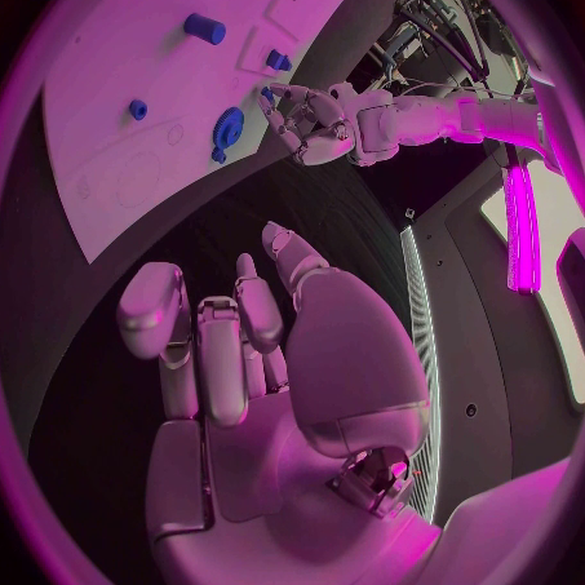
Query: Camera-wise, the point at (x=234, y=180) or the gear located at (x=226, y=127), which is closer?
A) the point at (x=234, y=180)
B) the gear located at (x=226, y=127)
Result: B) the gear located at (x=226, y=127)
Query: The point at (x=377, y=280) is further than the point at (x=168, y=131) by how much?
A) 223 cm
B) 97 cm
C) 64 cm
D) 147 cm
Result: D) 147 cm
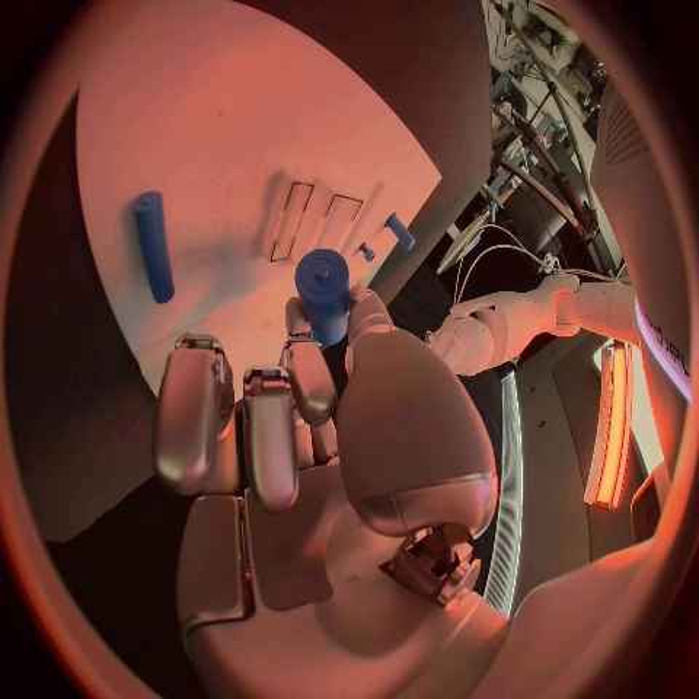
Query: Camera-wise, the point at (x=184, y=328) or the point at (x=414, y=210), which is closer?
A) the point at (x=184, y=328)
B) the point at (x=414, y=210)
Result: A) the point at (x=184, y=328)
